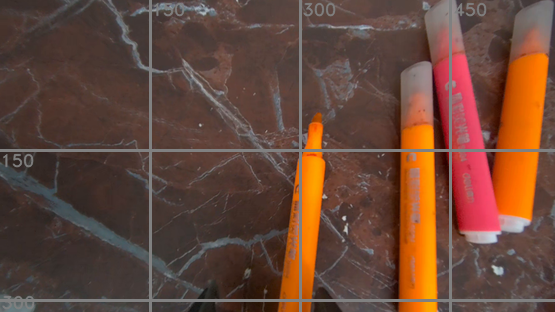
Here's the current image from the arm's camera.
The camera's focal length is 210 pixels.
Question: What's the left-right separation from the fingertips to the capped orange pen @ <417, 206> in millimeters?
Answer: 79 millimetres right

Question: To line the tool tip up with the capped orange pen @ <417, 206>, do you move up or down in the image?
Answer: up

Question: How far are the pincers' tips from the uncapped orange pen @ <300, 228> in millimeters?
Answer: around 36 millimetres

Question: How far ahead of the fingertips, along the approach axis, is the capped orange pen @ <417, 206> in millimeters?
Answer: around 28 millimetres

